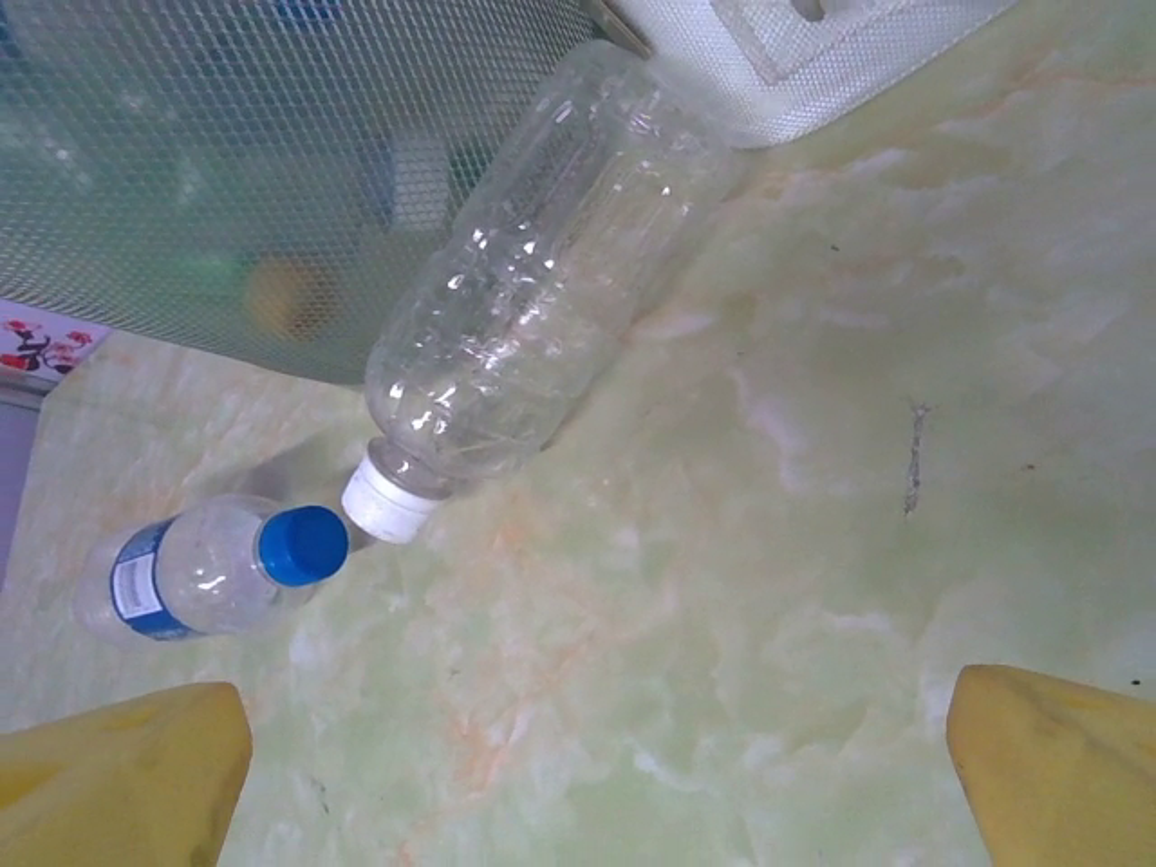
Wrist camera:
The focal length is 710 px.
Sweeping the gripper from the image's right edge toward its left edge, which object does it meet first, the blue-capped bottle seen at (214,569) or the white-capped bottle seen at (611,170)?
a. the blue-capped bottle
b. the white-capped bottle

b

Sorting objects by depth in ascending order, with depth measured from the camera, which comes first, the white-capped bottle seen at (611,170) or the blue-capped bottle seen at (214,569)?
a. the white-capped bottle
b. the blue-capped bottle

a

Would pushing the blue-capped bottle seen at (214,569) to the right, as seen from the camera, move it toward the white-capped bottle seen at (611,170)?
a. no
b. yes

b

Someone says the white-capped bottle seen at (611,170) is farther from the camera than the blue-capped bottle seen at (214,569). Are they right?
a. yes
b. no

b

